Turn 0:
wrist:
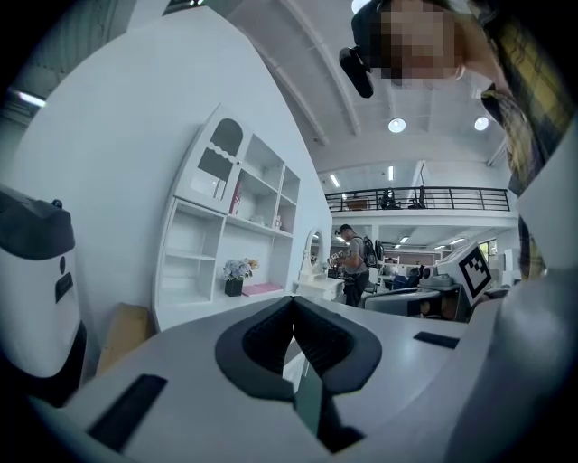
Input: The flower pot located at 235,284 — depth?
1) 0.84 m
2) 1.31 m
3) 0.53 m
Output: 1)
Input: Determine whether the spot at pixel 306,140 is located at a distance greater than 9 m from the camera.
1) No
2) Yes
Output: 1)
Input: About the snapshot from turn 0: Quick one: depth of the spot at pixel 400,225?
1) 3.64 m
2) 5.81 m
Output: 1)
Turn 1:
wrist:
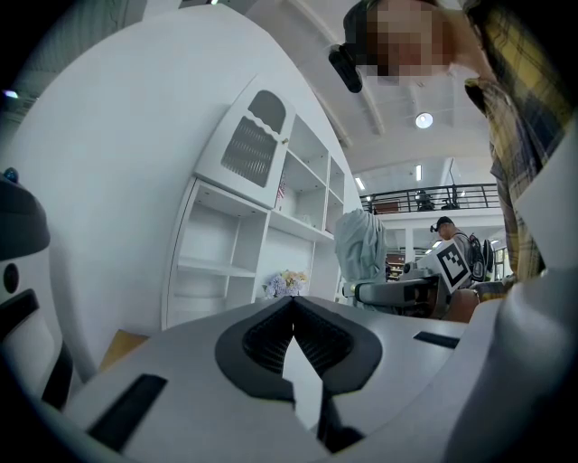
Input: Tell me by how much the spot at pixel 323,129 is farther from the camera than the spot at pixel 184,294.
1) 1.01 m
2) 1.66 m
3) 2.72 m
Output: 1)
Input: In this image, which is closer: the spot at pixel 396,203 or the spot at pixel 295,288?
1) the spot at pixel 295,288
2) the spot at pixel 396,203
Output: 1)
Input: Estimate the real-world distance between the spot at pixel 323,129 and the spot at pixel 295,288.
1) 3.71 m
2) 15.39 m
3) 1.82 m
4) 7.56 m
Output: 3)
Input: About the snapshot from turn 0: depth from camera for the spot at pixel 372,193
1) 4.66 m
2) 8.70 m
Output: 1)
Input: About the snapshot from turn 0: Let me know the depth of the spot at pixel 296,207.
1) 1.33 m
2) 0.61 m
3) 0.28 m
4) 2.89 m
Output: 1)
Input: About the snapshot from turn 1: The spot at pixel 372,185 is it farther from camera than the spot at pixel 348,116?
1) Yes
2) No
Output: 1)
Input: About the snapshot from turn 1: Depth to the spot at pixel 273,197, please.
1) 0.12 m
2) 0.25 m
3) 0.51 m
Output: 3)
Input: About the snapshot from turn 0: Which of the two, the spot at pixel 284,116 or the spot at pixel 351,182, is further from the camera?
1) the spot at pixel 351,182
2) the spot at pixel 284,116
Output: 1)
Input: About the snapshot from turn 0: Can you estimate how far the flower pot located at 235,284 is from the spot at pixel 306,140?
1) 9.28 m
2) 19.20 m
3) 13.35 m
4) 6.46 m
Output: 4)
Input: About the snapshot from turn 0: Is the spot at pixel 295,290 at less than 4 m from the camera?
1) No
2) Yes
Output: 2)
